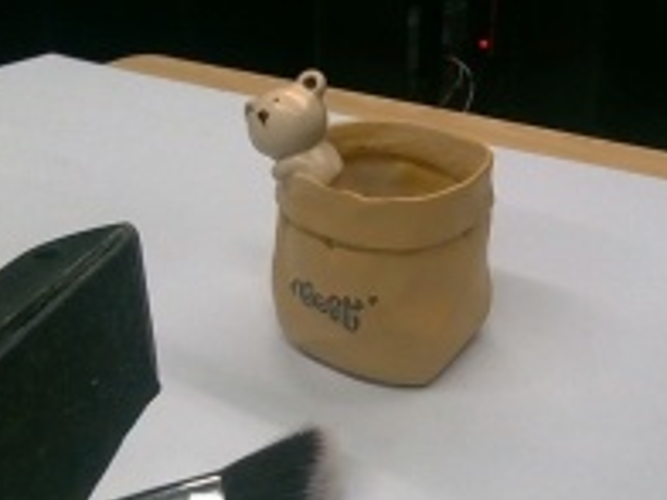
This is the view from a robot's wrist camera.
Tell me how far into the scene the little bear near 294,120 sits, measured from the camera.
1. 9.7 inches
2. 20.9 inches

1. 9.7 inches

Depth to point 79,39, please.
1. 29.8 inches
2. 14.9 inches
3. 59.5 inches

3. 59.5 inches

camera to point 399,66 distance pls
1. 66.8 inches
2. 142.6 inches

1. 66.8 inches

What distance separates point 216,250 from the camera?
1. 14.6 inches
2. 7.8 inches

1. 14.6 inches

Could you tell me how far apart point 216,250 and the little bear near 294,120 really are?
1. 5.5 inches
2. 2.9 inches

1. 5.5 inches

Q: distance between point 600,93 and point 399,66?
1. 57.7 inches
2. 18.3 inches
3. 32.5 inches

2. 18.3 inches

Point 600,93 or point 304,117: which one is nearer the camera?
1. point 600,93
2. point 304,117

2. point 304,117

